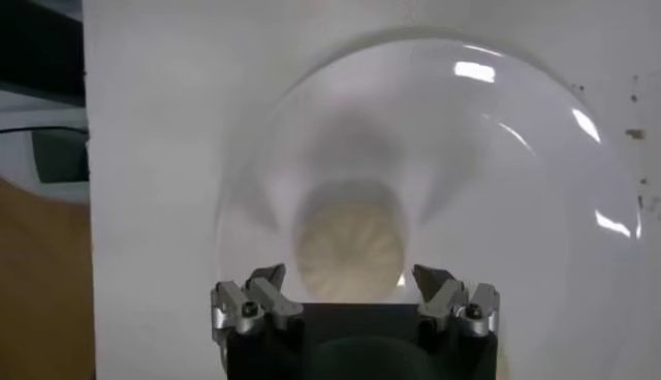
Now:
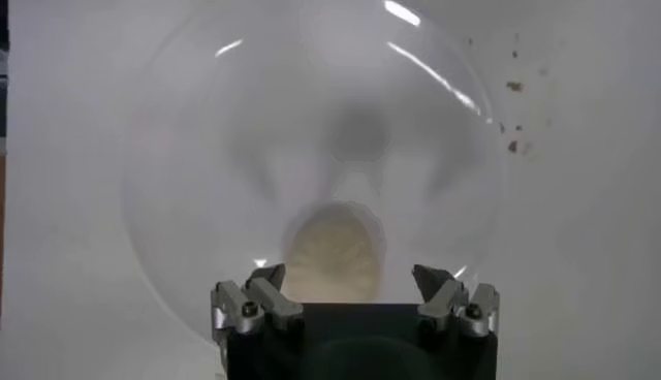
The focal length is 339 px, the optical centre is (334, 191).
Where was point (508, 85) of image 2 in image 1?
[628, 132]
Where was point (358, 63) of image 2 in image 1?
[462, 125]
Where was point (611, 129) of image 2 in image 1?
out of view
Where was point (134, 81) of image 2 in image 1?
[218, 161]
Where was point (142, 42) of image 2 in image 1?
[223, 118]
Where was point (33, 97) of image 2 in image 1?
[115, 186]
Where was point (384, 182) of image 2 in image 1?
[496, 253]
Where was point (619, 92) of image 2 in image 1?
out of view
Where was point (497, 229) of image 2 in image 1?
[628, 299]
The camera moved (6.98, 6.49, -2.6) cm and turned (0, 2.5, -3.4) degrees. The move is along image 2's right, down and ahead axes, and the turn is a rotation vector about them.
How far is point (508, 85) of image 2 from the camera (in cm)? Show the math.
In image 1: (628, 132)
Lens distortion: small
Corrected for the turn = (628, 132) rotated by (0, -2.5, 3.4) degrees = (606, 151)
Shift in x = 606 − 508 = 98 px
Pixels from centre = 606 − 334 = 272 px
Depth = (focal length × move right − pixels from centre × move ahead) / shift = (339 × 6.98 − 272 × (-2.6)) / 98 = (2366.22 − (-707.2)) / 98 = 3073.42 / 98 = 31.4 cm
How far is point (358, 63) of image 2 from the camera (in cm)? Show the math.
In image 1: (462, 125)
Lens distortion: small
Corrected for the turn = (462, 125) rotated by (0, -2.5, 3.4) degrees = (449, 133)
Shift in x = 449 − 358 = 91 px
Pixels from centre = 449 − 334 = 115 px
Depth = (focal length × move right − pixels from centre × move ahead) / shift = (339 × 6.98 − 115 × (-2.6)) / 91 = (2366.22 − (-299)) / 91 = 2665.22 / 91 = 29.3 cm
